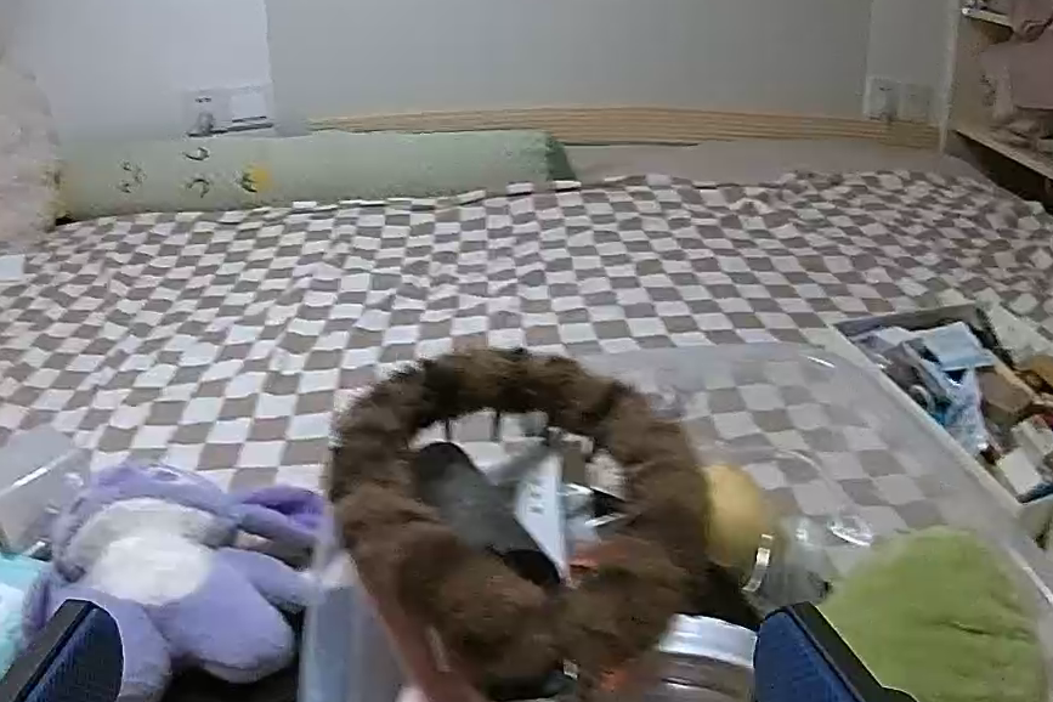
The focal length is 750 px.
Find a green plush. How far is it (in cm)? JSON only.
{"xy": [930, 611], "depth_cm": 18.3}
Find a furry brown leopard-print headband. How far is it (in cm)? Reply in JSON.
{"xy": [498, 622], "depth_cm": 20.0}
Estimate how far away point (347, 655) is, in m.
0.225
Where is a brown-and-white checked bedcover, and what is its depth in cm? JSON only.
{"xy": [208, 343], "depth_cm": 83.2}
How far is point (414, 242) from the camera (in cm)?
105.1
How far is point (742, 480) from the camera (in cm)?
31.8
